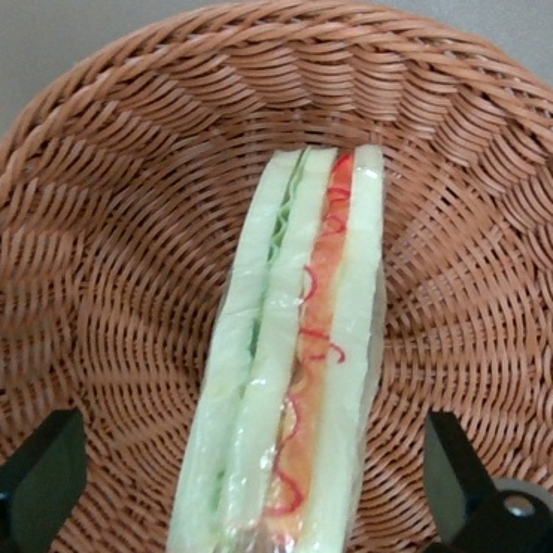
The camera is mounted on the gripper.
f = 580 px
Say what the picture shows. The picture shows a wrapped, sandwich-like item lying in a brown woven basket, with the dark fingers of a gripper at the lower edges.
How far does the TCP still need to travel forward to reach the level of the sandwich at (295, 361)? Estimated 1.4 cm.
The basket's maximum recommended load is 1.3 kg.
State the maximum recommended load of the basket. 1.3 kg
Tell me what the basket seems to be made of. It seems to be made of woven wicker or a similar material.
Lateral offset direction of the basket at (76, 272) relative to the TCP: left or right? Left.
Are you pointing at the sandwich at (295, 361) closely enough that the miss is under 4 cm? yep
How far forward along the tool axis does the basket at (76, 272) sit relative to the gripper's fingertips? 11.2 cm along the approach axis.
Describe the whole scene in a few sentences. A long sandwich-like item in clear wrapping lies in a round, brown woven basket on a grey surface. It has pale outer layers with a green strip and an orange-red strip with red squiggles between them. Two dark gripper fingers reach in from the lower left and lower right edges.
